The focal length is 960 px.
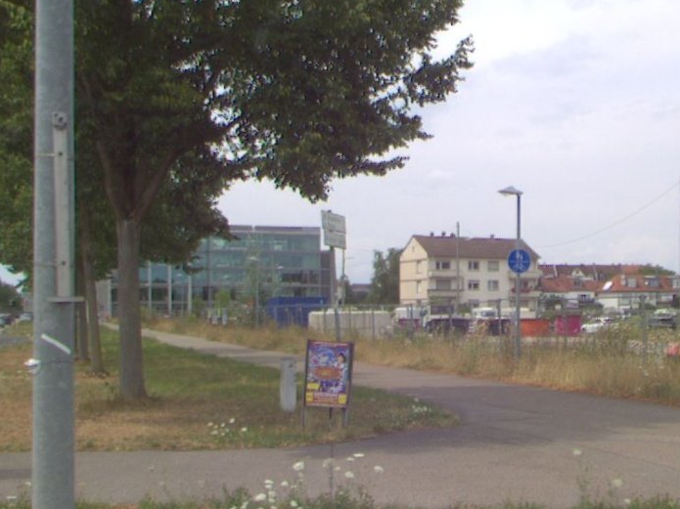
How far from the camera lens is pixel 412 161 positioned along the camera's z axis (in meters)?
16.9

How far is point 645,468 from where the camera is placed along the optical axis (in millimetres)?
9672

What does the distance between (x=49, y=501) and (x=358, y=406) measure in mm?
8978

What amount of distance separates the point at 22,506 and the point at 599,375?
13.4 metres

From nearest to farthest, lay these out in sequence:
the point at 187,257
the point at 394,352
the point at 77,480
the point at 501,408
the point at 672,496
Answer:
the point at 77,480 < the point at 672,496 < the point at 501,408 < the point at 187,257 < the point at 394,352

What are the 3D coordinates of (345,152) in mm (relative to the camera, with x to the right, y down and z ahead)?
(114, -1465, 14761)

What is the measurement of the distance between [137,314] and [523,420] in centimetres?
693

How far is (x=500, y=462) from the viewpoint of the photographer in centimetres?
1034

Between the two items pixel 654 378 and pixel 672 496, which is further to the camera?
pixel 654 378

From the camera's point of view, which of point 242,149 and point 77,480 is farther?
point 242,149

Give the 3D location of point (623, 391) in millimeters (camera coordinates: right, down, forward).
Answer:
(5378, 2479, 17636)

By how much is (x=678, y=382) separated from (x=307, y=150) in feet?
28.2

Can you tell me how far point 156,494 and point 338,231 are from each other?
6.06m

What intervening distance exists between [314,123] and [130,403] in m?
5.69

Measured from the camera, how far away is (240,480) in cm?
961

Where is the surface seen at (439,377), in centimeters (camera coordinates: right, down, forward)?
(255, 299, 2401)

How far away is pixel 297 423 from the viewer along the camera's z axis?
14.5 m

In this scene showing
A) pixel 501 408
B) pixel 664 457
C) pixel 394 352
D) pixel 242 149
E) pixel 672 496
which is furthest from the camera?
pixel 394 352

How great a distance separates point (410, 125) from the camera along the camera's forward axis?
48.6 ft

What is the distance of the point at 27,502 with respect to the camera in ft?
25.3

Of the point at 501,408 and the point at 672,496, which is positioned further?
the point at 501,408

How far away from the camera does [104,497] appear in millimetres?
8340

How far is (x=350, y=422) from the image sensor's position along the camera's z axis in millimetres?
13929
